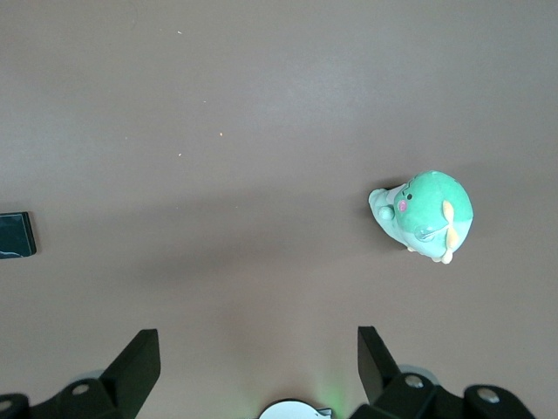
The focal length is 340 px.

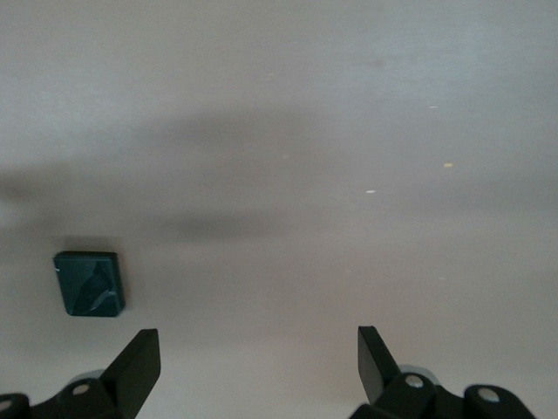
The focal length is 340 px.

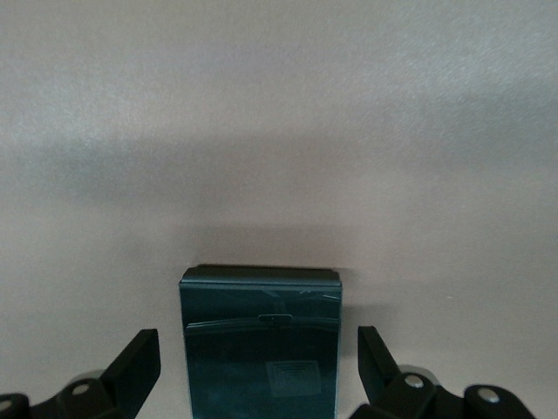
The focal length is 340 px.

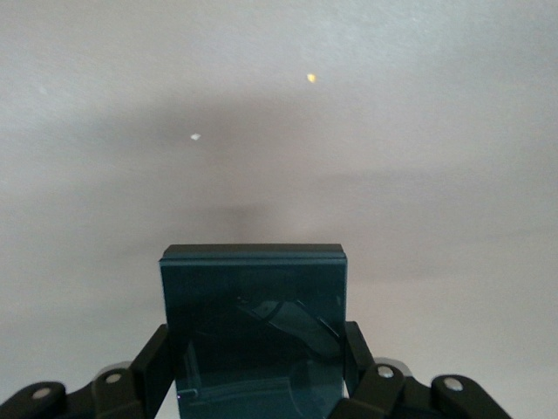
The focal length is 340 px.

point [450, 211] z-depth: 0.237 m
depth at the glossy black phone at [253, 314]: 0.129 m
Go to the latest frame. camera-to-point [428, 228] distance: 0.242 m
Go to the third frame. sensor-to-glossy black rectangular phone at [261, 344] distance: 0.146 m
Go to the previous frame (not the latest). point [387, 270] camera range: 0.155 m
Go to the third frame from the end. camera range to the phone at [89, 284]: 0.402 m
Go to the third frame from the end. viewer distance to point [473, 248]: 0.375 m
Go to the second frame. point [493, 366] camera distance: 0.423 m
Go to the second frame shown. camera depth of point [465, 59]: 0.316 m
